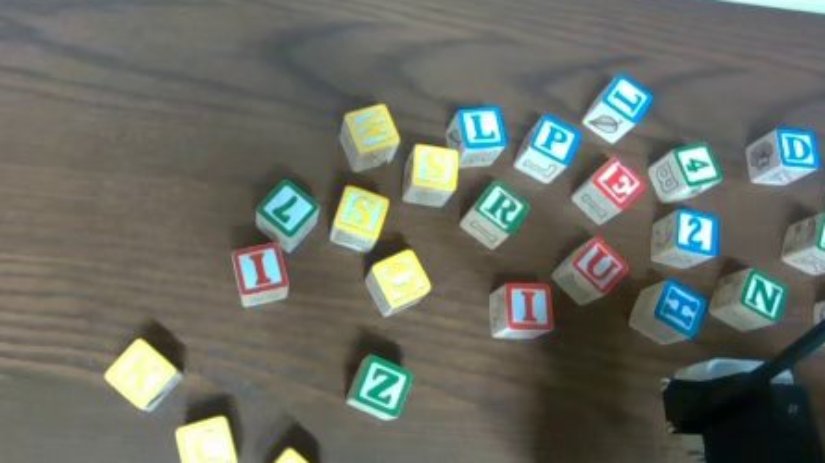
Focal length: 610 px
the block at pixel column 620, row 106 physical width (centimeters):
3.4
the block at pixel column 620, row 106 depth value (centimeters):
42.7
